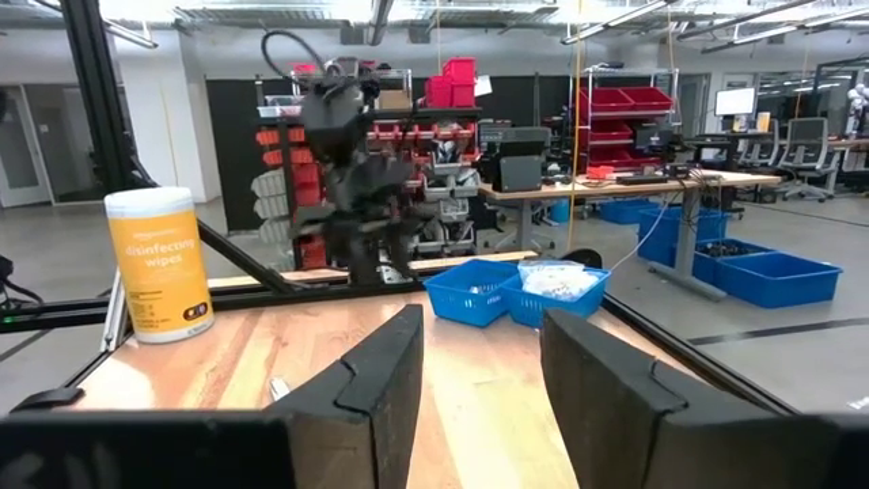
| the canister at (158, 265) longest dimension | 0.21 m |
| lens-to-canister at (158, 265) distance | 0.60 m |
